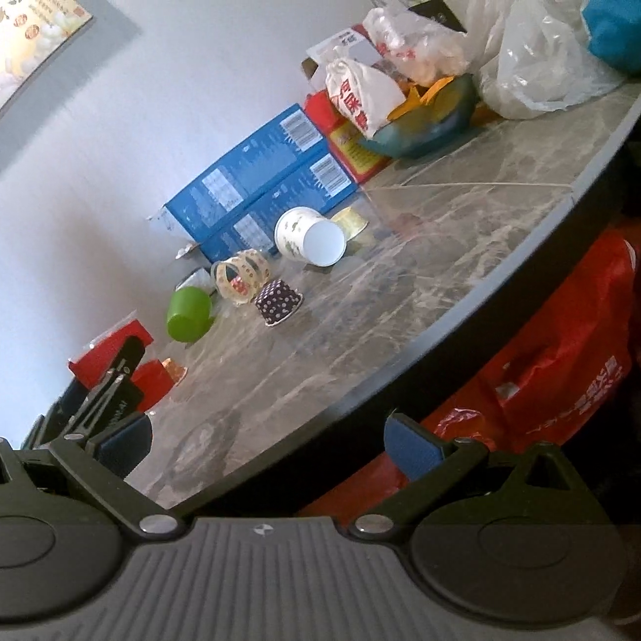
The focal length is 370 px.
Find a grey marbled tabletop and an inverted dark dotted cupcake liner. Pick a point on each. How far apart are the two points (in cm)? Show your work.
Grey marbled tabletop: pixel (372, 321), depth ≈ 24.7 cm
Inverted dark dotted cupcake liner: pixel (278, 307), depth ≈ 36.6 cm
Offset in the image plane ≈ 6.3 cm
Depth offset = 36.6 - 24.7 = 11.9 cm
Distance = √(offset in the image plane² + depth offset²) = √(6.3² + 11.9²) = 13.5 cm
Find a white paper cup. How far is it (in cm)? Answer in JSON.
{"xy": [310, 239], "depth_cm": 37.8}
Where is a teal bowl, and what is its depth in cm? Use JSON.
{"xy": [421, 132], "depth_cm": 44.0}
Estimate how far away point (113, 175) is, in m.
0.819
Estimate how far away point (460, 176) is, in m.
0.328
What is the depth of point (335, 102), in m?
0.519
